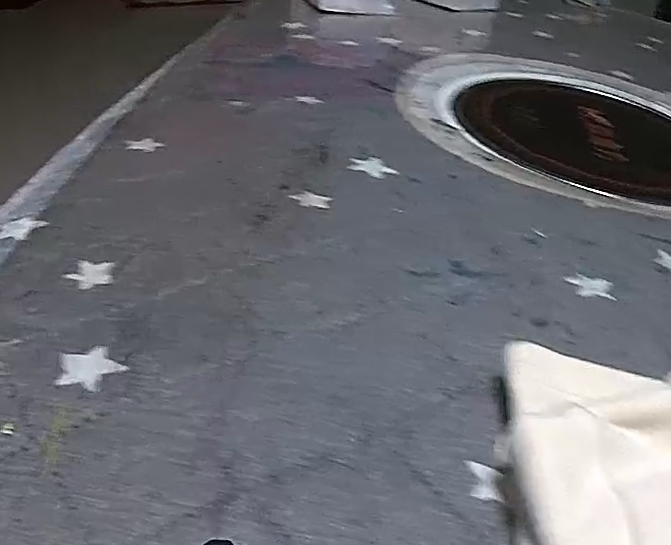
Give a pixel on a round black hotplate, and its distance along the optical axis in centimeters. (590, 144), 53 cm
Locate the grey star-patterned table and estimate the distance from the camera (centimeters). (244, 307), 31 cm
